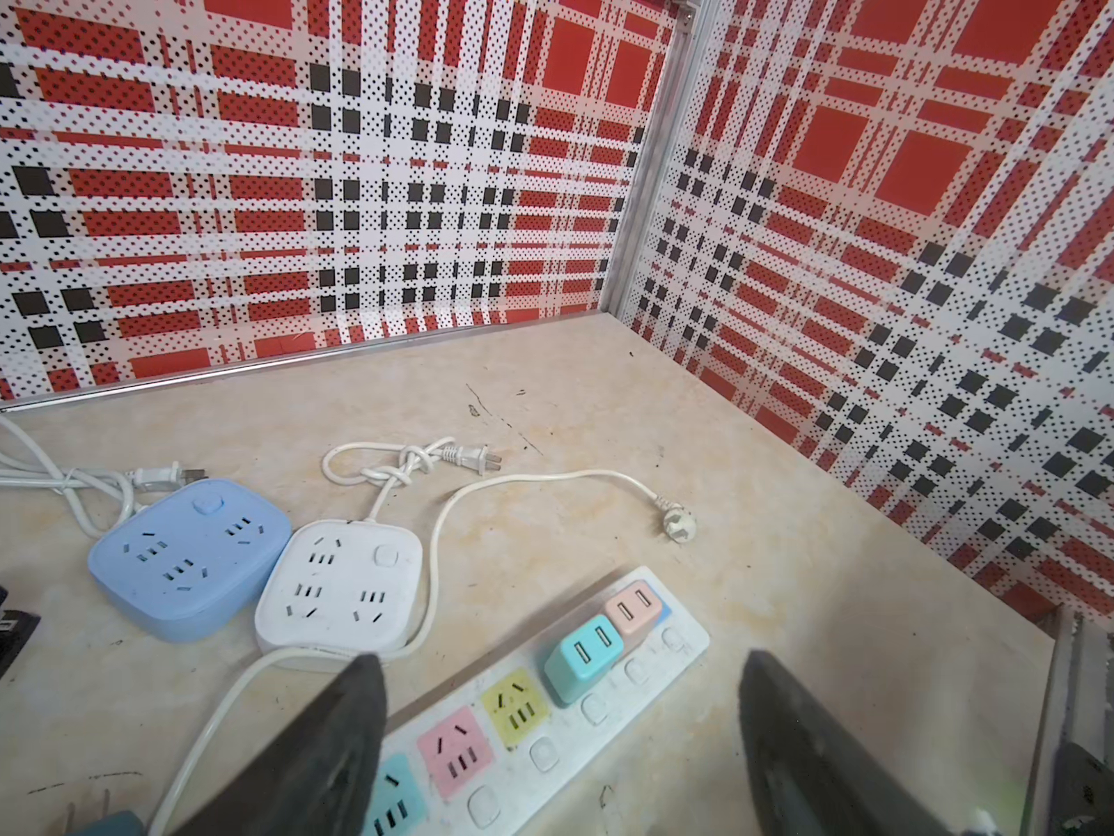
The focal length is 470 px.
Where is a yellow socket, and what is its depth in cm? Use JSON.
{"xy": [512, 706], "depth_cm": 29.7}
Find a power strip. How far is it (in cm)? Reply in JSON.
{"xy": [676, 645], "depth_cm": 35.4}
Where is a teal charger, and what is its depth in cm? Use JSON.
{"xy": [582, 666], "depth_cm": 28.0}
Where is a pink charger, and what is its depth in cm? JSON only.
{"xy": [636, 612], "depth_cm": 31.5}
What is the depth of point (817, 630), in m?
0.433
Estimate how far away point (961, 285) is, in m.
0.542
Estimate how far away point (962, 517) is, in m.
0.593
